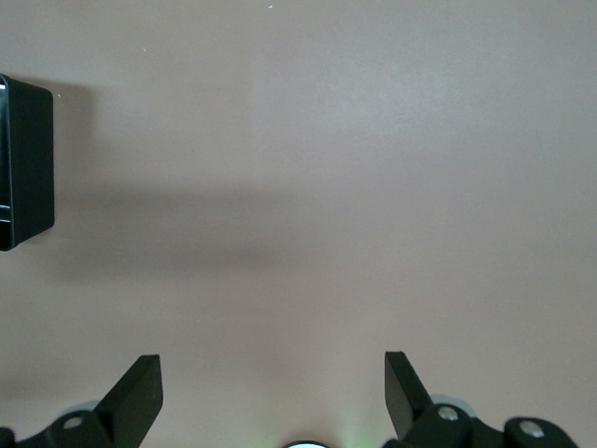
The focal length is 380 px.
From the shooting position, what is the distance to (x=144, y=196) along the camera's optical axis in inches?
24.28

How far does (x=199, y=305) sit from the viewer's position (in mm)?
657

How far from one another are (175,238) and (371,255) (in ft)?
1.07

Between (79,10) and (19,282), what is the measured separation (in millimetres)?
463

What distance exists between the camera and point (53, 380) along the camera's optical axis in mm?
705

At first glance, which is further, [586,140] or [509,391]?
[509,391]

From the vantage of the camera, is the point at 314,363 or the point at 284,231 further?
the point at 314,363

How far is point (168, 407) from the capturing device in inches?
27.86

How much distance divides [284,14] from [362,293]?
0.45 m

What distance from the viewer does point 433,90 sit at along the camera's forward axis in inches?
22.08

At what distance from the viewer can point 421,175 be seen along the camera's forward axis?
1.936 feet

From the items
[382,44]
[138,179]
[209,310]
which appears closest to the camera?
[382,44]

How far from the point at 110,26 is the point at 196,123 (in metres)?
0.19

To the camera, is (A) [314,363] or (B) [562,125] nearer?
(B) [562,125]

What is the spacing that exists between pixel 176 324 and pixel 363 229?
36.6cm

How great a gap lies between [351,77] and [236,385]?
0.56m

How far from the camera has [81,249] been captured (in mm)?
642

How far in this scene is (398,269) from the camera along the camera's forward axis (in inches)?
24.67

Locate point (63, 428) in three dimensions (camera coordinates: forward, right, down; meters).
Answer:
(0.101, -0.063, 0.055)

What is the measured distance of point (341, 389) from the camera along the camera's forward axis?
683mm

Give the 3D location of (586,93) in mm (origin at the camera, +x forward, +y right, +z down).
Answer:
(552, 424, -192)

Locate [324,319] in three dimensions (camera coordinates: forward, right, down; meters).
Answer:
(0.653, 0.045, 0.164)

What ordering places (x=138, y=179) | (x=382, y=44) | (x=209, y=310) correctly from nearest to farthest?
(x=382, y=44)
(x=138, y=179)
(x=209, y=310)
